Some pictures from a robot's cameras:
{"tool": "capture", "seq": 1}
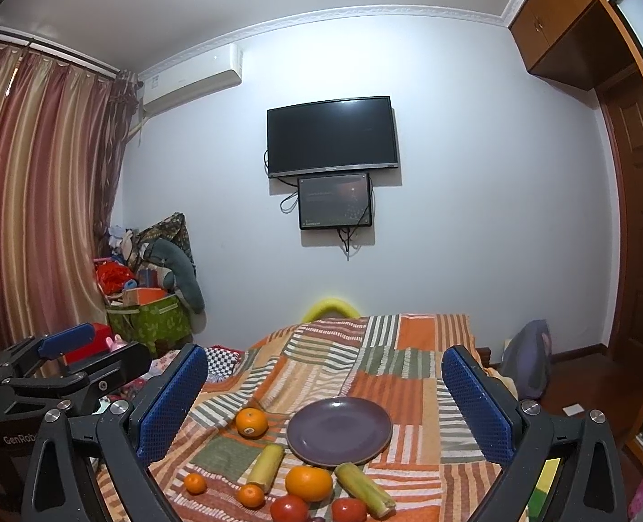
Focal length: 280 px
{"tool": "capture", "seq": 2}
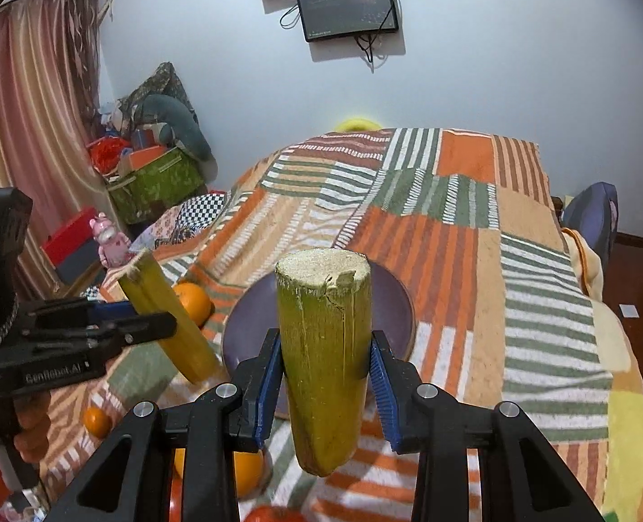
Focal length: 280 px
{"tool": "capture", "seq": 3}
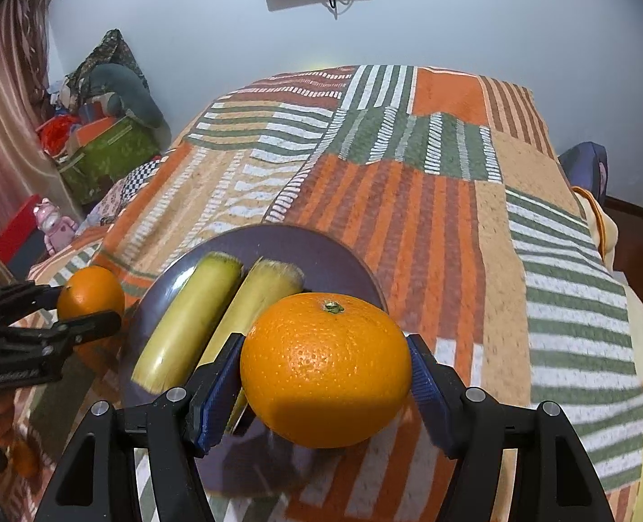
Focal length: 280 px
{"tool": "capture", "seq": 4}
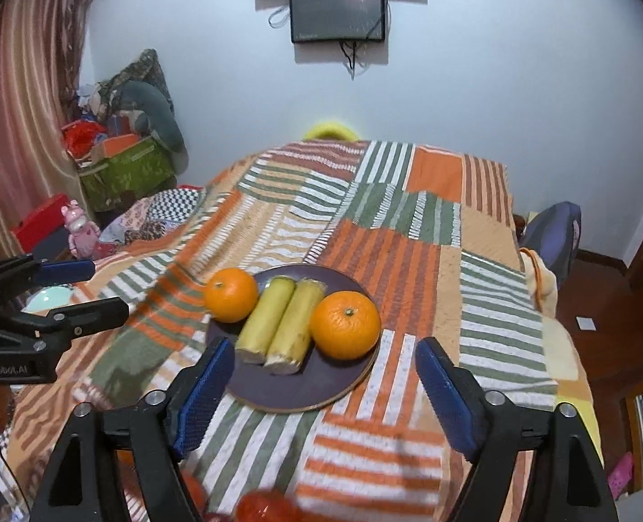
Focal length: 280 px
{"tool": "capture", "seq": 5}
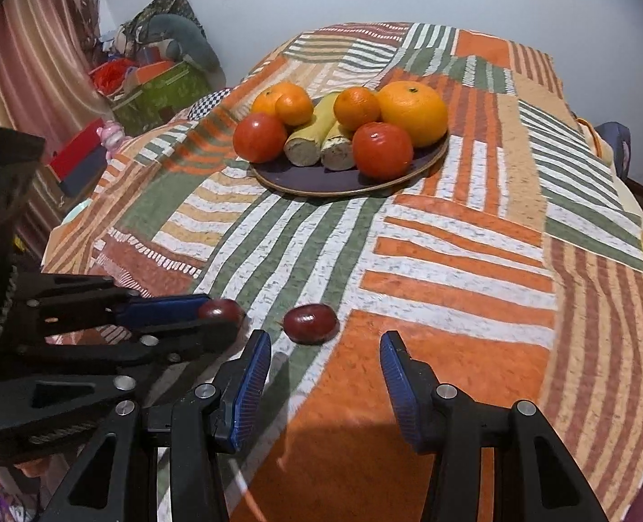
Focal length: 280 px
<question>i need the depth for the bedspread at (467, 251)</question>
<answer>Roughly 155 millimeters.</answer>
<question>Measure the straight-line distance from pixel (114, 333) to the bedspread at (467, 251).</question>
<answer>Roughly 242 millimeters.</answer>
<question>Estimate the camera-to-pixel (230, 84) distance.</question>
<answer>Roughly 1378 millimeters.</answer>
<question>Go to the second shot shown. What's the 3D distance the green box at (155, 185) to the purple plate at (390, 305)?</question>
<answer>Roughly 1445 millimeters.</answer>
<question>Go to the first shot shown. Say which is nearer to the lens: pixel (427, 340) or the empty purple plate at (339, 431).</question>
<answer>The empty purple plate at (339, 431).</answer>
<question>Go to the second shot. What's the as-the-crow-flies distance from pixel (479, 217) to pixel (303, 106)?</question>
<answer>Roughly 1124 millimeters.</answer>
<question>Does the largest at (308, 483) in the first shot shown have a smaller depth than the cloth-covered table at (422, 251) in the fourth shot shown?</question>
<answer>Yes.</answer>
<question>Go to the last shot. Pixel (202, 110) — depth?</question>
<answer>Roughly 791 millimeters.</answer>
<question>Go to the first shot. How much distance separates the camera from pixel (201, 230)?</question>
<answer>Roughly 1730 millimeters.</answer>
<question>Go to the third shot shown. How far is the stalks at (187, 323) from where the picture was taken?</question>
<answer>Roughly 158 millimeters.</answer>
